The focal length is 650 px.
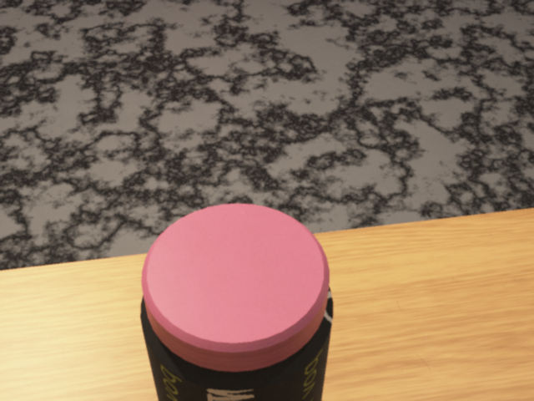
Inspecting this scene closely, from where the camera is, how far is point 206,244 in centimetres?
22.0

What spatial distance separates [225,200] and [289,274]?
3.411 feet

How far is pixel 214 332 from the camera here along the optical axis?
7.72 inches

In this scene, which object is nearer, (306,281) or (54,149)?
(306,281)

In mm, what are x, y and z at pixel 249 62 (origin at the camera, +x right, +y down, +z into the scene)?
(-41, -334, 1579)

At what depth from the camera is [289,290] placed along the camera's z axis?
0.207m

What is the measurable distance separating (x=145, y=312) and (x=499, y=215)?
241 millimetres

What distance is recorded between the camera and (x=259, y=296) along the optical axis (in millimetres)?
205

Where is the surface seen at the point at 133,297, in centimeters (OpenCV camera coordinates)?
(-6.9, 5.0, 33.9)

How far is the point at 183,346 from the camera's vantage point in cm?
19.8

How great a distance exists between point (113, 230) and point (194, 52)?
601 mm

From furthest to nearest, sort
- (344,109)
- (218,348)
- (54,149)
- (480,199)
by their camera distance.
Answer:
(344,109), (54,149), (480,199), (218,348)

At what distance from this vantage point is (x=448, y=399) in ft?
0.983

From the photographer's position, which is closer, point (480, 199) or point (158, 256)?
point (158, 256)

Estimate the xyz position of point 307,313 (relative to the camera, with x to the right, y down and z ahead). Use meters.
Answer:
(0.012, 0.035, 0.201)

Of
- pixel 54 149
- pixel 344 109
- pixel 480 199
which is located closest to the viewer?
pixel 480 199

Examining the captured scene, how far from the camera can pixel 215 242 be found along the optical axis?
0.725ft

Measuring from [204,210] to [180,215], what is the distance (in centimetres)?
99.9

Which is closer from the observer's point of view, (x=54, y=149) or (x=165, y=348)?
(x=165, y=348)

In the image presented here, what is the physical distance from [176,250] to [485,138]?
50.18 inches

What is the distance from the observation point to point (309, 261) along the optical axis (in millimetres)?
216

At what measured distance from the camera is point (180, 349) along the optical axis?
201 millimetres
